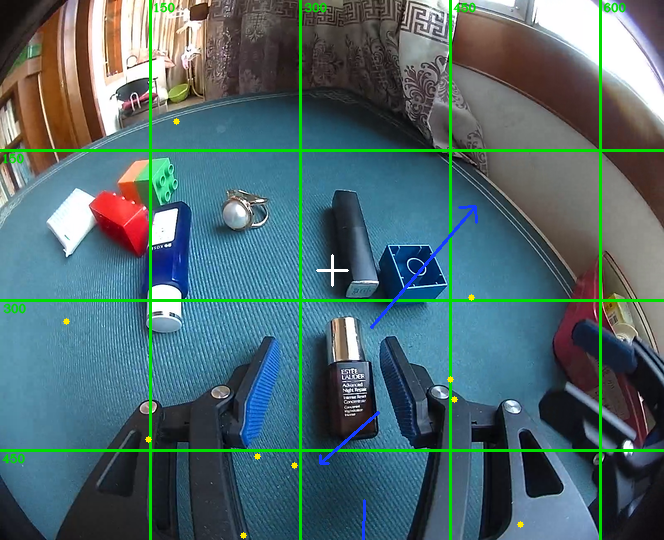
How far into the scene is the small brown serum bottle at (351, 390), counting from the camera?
0.101 m
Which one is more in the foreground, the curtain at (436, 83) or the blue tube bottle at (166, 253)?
The blue tube bottle
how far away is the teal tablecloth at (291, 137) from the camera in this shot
0.256 m
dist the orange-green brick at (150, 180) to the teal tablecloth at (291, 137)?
0.167 m
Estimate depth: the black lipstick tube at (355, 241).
0.153 m
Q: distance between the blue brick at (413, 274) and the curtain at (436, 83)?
0.251 m
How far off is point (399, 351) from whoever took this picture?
0.102 m
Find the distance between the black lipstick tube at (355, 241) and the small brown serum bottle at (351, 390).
0.087 m
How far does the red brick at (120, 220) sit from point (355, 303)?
0.160 m
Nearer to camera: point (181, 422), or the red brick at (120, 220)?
Point (181, 422)
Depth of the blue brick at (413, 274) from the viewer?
0.140 m
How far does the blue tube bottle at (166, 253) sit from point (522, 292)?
0.267 m
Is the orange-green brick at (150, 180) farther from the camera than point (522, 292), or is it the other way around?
Point (522, 292)
